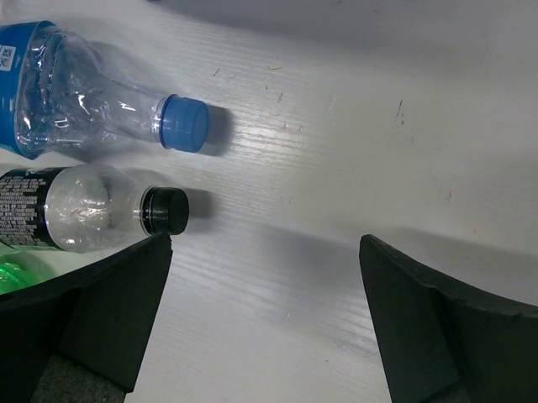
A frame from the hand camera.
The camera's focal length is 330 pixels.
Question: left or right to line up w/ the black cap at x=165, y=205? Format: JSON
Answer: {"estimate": "left"}

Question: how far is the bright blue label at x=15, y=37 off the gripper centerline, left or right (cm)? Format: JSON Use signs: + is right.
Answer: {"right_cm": -15.3}

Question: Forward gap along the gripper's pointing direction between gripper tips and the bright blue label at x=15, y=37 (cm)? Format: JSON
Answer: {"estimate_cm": 12.0}

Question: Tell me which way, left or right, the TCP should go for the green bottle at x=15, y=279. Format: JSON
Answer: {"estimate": "left"}

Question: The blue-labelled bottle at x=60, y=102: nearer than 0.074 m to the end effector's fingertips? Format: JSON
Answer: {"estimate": false}

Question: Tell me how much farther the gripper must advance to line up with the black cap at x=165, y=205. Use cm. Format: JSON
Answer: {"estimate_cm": 4.0}

